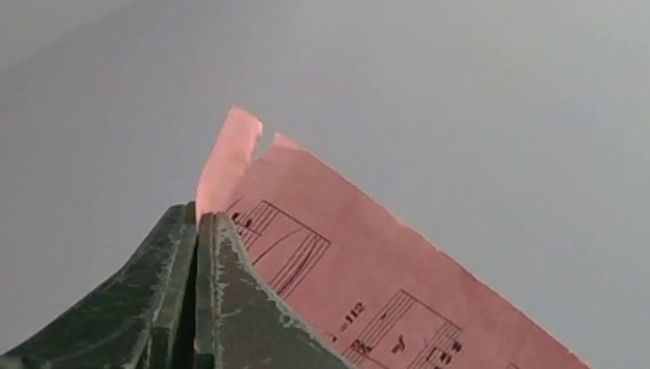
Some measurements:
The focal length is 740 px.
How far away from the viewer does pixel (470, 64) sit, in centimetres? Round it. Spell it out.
Seventy-three centimetres.
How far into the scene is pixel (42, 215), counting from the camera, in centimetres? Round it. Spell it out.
Sixty-six centimetres.
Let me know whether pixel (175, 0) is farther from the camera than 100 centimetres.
No.
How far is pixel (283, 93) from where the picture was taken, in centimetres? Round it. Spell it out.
Seventy centimetres.
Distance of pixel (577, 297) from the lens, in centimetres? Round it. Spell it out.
Seventy-three centimetres.
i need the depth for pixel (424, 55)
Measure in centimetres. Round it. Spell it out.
Seventy-three centimetres.
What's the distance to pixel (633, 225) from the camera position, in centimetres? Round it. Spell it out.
Seventy-five centimetres.
